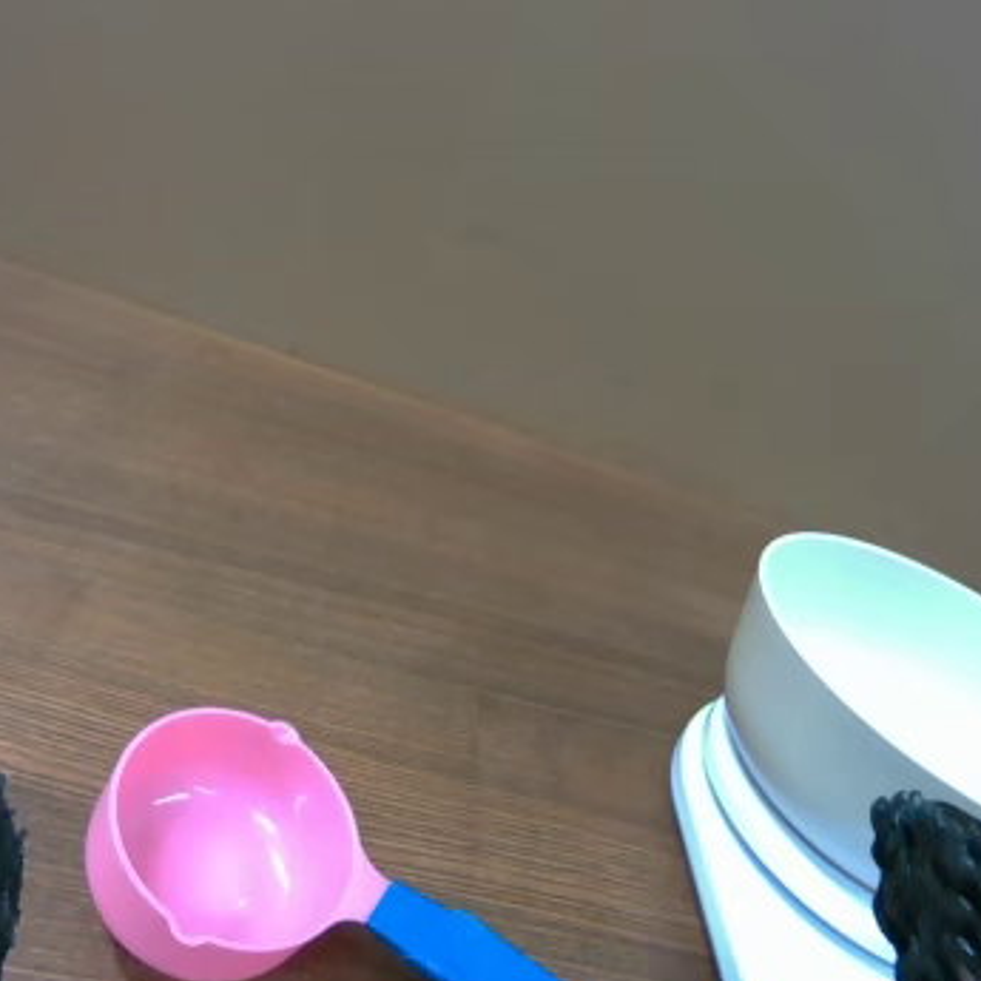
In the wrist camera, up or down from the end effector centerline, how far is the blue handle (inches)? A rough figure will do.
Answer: 6 in down.
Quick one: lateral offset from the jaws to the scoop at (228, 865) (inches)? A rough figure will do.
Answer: 3 in to the left.
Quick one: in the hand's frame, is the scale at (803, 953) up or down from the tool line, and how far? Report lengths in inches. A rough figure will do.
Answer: 8 in down.
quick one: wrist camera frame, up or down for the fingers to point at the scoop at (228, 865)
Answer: Down.
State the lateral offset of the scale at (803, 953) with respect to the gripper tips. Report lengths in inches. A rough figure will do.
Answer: 4 in to the right.
